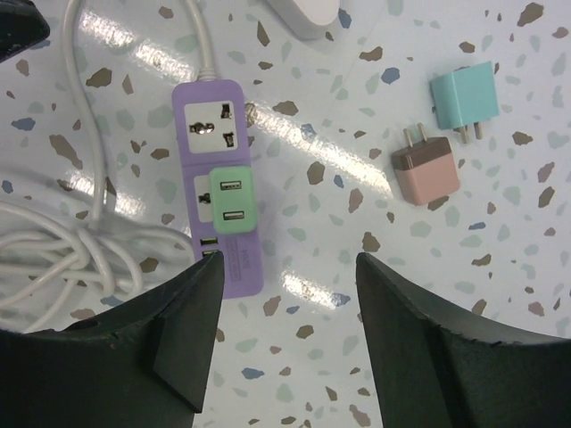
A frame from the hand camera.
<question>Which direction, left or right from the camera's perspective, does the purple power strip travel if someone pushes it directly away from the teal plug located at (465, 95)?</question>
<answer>left</answer>
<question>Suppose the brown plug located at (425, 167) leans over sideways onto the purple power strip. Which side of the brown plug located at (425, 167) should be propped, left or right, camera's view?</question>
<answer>left</answer>
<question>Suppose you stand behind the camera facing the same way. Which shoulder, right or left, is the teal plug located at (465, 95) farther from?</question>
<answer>left</answer>
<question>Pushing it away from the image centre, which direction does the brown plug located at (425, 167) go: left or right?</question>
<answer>right</answer>
